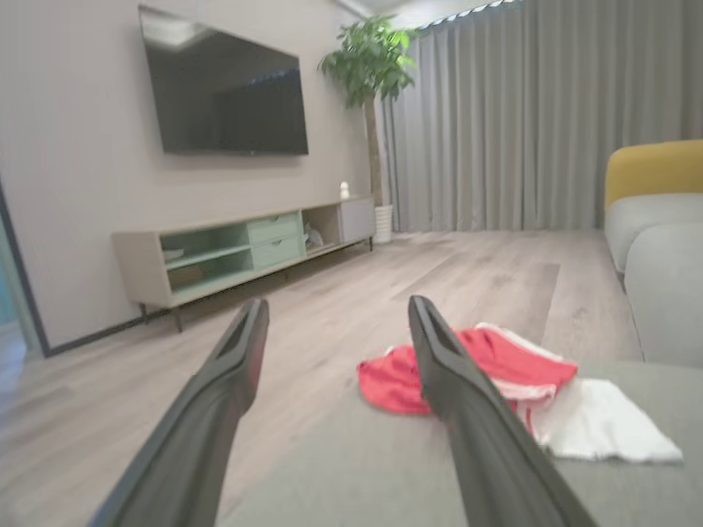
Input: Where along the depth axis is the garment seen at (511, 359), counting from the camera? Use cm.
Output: Maybe 36.4 centimeters.
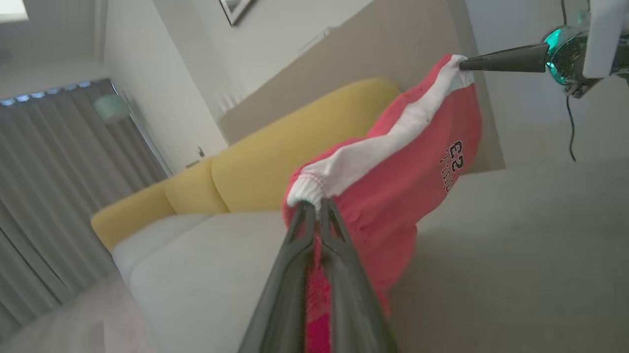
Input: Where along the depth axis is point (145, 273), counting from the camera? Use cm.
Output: Maybe 92.5 centimeters.
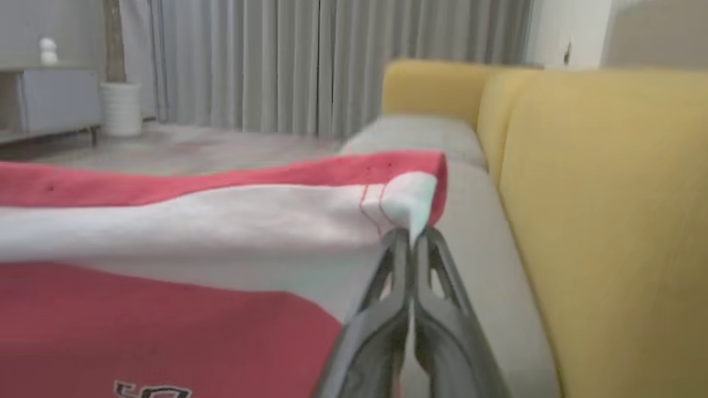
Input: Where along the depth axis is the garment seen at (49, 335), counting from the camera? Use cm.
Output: Maybe 16.5 centimeters.
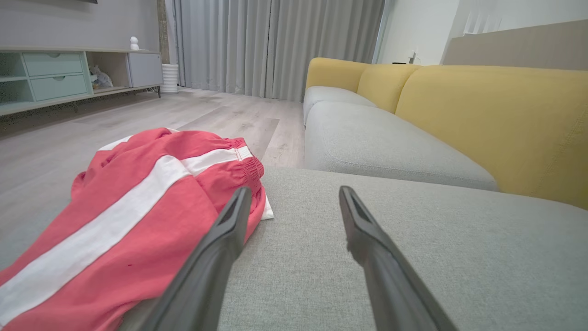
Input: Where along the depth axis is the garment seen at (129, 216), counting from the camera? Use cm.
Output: Maybe 20.8 centimeters.
